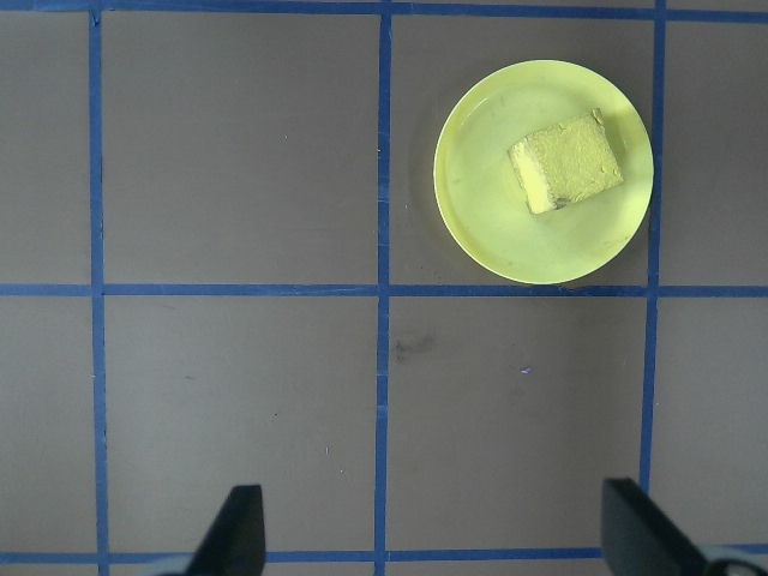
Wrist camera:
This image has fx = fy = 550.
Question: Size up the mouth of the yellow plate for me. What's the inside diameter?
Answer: 0.17 meters

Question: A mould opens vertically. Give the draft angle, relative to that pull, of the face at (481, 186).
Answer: 89 degrees

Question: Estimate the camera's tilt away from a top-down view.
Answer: 4 degrees

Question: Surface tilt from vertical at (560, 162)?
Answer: 86 degrees

